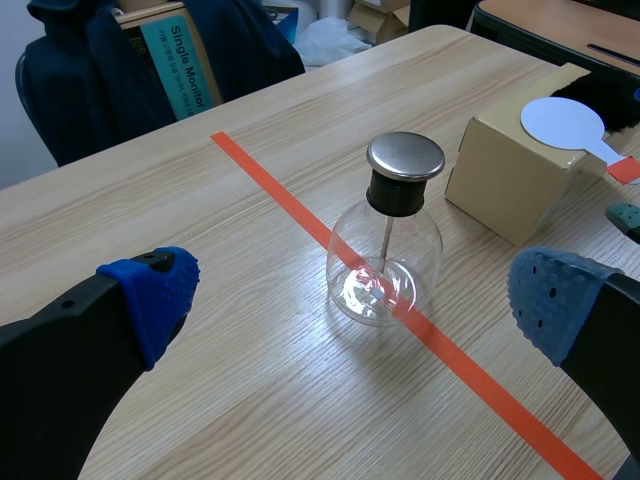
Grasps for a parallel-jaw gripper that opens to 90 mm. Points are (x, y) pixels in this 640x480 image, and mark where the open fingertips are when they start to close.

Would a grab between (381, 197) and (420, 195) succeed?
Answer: No

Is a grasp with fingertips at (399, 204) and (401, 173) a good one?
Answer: No

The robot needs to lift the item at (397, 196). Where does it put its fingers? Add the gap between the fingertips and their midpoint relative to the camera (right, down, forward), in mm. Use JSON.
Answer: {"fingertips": [[337, 190], [462, 194]], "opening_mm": 84, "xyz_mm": [52, -38, 268]}

